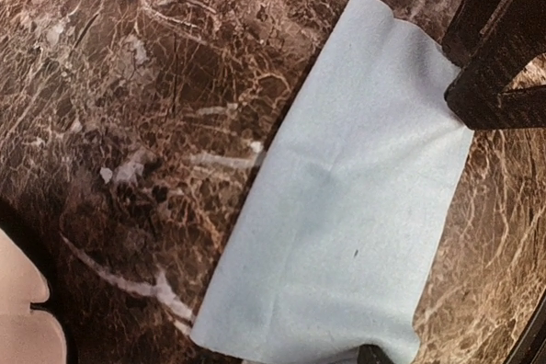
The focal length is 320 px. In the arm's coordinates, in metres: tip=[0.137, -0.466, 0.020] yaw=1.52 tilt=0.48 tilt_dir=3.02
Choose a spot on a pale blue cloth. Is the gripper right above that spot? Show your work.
Pale blue cloth: pixel (346, 204)
Where the gripper would land: (289, 359)
Error right in the picture: about 0.018 m
Error up in the picture: about 0.052 m
Picture right, in the arm's axes = (cos(yaw), sin(yaw)) = (cos(1.52), sin(1.52)) = (0.051, 0.999)
Picture up, in the arm's axes = (-sin(yaw), cos(yaw)) = (-0.999, 0.051)
Move = error right * picture right + error up * picture up = 0.018 * (0.051, 0.999) + 0.052 * (-0.999, 0.051) = (-0.051, 0.021) m
Goal = tip + move = (0.137, -0.466) + (-0.051, 0.021) = (0.086, -0.445) m
Distance to move = sqrt((-0.051)^2 + 0.021^2) = 0.055 m
Lined up (within 0.02 m)? 0.055 >= 0.02, so no
